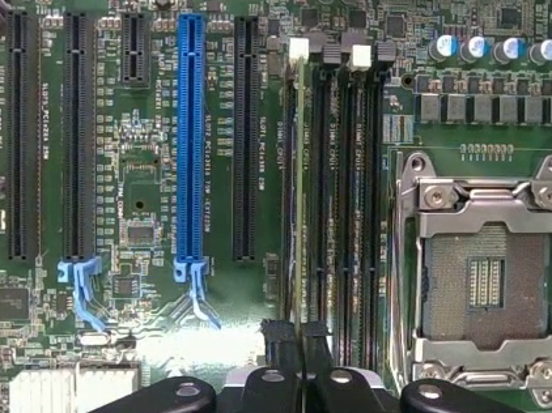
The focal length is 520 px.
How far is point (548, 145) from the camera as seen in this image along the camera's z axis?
20.5cm

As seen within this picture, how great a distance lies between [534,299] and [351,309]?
0.243 feet

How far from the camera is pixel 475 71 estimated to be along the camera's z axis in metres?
0.200

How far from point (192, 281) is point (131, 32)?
0.093m

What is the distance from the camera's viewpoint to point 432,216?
0.646 ft

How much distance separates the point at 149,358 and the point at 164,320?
0.016 m

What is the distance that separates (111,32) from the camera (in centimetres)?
18.9

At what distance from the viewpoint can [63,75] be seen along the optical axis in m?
0.187

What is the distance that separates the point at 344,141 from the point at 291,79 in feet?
0.103

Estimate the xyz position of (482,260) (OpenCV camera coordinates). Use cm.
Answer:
(8.1, 2.1, 20.3)

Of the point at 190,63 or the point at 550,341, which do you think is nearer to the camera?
the point at 190,63

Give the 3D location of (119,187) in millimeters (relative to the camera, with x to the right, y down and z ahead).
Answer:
(-59, -7, 194)

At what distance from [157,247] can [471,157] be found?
12.7 cm

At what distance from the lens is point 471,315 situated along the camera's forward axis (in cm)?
20.5

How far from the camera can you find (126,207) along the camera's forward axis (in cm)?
19.5

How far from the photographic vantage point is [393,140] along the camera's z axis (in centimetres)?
20.0

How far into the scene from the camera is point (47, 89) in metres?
0.188

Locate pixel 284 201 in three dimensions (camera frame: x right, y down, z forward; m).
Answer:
(0.003, -0.002, 0.198)

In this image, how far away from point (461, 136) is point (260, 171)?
0.263ft
